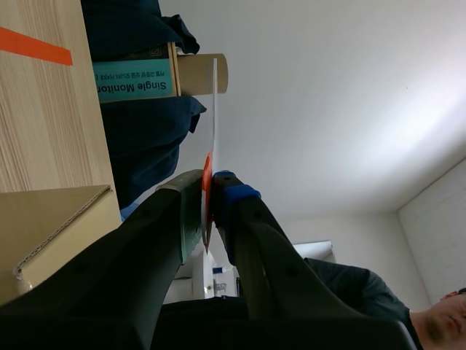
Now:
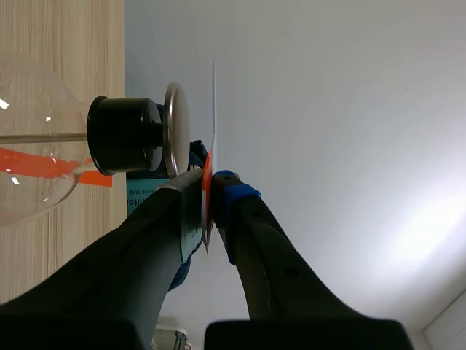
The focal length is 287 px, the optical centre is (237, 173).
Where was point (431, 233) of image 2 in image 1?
[423, 122]
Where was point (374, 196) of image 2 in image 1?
[371, 83]
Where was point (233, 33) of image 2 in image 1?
out of view
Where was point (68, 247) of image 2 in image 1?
[25, 133]
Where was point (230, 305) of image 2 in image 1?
hidden
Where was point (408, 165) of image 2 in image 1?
[413, 46]
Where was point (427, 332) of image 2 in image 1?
[400, 211]
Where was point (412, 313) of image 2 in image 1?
[390, 196]
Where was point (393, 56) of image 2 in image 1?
out of view
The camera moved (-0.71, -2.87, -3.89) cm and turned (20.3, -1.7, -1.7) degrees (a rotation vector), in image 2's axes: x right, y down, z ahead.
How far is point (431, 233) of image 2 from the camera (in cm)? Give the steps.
Same point in image 1: (423, 122)
Lens distortion: small
Without the rotation = (423, 122) rotated by (-20.3, 1.7, 1.7) degrees = (436, 231)
Parallax in x = 436 - 431 = 5 px, too small to triangulate
Depth: about 142.6 cm
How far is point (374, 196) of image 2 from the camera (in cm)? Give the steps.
Same point in image 1: (371, 83)
Lens distortion: small
Without the rotation = (371, 83) rotated by (-20.3, 1.7, 1.7) degrees = (377, 191)
Parallax in y = 191 - 196 = -5 px, too small to triangulate
Depth: about 125.3 cm
